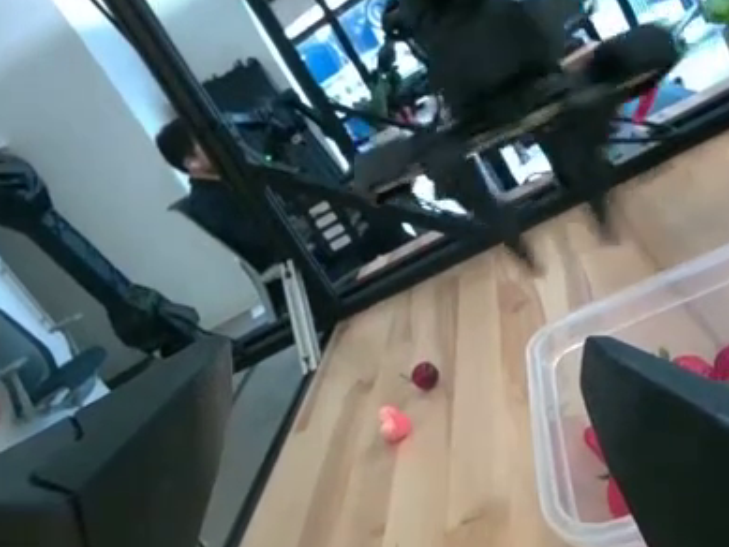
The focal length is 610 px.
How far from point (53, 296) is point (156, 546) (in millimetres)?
4025

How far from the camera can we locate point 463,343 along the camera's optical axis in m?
0.57

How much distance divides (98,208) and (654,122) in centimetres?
389.3

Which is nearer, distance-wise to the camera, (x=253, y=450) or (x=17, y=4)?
(x=253, y=450)

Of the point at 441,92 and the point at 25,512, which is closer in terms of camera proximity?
the point at 25,512

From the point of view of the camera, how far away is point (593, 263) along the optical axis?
56.2cm

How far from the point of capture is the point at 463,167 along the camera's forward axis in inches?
12.36

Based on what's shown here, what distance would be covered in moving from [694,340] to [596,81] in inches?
6.26

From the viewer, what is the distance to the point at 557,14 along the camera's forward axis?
0.29 m

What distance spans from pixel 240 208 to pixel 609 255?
44.1 centimetres

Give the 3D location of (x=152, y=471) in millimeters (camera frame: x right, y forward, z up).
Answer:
(-25, 72, -23)

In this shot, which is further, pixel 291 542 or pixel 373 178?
pixel 291 542

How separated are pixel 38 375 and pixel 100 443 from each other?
3886 millimetres

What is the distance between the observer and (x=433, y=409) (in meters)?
0.50

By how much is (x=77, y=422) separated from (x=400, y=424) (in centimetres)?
43.1

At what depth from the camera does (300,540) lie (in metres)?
0.45

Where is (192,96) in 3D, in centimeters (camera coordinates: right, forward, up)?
(-19.9, 70.0, 20.4)

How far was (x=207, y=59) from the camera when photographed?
420.6cm

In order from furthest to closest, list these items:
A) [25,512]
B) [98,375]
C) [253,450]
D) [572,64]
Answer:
[98,375]
[253,450]
[572,64]
[25,512]

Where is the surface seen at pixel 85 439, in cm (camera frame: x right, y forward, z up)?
(-3.1, 6.8, -1.8)

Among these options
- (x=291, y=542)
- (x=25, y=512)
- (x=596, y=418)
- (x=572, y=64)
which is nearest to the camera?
(x=25, y=512)

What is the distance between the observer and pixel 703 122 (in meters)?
0.66

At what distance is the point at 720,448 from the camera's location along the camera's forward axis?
0.07 m
